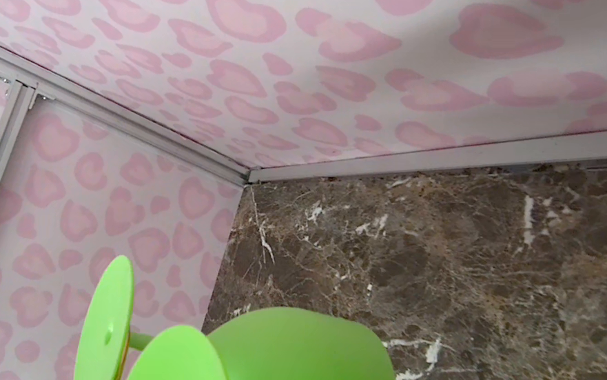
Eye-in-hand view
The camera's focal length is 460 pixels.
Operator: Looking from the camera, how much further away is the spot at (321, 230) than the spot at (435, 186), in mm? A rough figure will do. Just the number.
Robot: 109
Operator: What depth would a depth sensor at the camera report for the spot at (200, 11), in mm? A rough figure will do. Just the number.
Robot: 409
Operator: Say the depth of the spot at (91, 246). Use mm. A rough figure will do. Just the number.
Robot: 712
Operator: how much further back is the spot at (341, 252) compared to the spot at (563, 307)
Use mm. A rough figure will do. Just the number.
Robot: 192
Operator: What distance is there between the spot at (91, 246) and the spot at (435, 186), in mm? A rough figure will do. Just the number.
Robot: 528
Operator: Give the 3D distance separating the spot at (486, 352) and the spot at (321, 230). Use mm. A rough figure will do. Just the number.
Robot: 250
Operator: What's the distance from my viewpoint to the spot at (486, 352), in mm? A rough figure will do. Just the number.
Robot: 406
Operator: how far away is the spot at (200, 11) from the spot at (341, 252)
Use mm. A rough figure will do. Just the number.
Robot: 303
